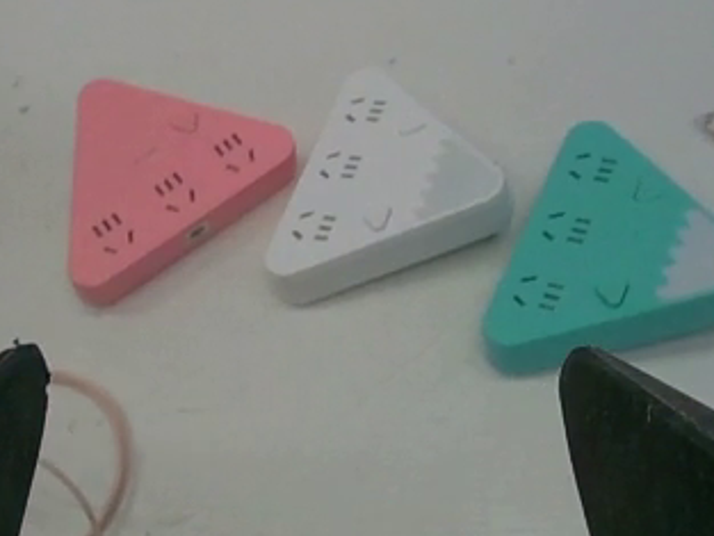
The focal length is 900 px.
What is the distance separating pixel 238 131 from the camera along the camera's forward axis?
517 millimetres

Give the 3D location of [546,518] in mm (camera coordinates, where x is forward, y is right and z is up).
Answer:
(430, 89, -119)

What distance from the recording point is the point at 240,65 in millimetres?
593

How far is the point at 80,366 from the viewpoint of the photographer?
49.0 cm

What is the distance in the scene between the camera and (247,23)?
2.005 feet

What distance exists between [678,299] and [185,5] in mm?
390

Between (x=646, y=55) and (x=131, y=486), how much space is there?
0.40m

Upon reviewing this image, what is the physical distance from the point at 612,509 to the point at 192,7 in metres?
0.56

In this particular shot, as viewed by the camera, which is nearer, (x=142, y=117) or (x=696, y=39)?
(x=142, y=117)

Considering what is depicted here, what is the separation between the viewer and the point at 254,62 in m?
0.59

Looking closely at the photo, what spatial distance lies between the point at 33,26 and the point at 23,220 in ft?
0.56

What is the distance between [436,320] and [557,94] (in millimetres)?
172

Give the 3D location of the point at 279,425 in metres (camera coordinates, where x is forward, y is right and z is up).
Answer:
(0.464, -0.041, -0.081)

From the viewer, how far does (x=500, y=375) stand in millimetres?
468

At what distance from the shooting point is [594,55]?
57.0 centimetres

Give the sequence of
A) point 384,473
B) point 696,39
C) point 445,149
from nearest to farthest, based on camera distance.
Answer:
point 384,473
point 445,149
point 696,39

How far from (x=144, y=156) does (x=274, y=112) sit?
9.7cm

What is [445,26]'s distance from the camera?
0.59 meters

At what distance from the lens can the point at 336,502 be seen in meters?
0.44

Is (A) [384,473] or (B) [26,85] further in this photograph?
(B) [26,85]

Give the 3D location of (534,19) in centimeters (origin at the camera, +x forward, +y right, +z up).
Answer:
(59.0, 11.5, 16.2)

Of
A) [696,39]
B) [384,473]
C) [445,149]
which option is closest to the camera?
[384,473]

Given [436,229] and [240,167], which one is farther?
[240,167]
